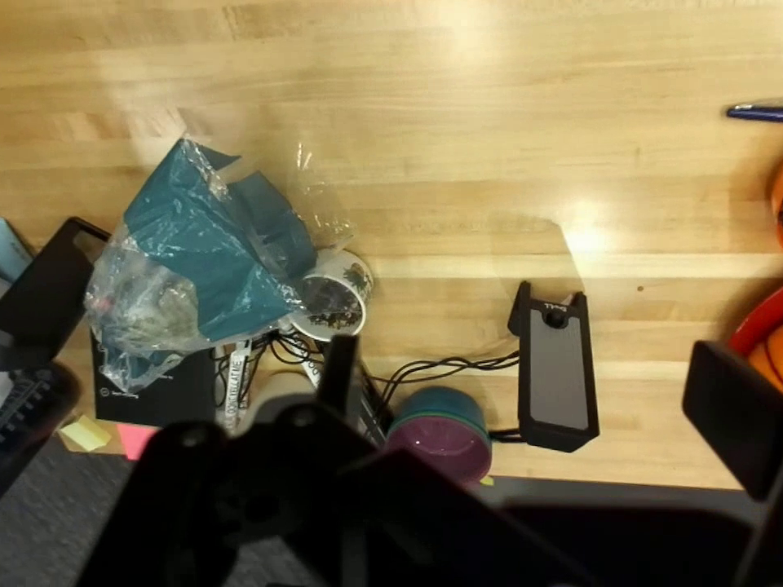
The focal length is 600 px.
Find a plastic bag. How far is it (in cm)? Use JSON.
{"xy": [206, 259], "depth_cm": 45.6}
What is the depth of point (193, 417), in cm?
70.5
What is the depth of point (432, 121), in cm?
51.0
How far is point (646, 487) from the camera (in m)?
0.740
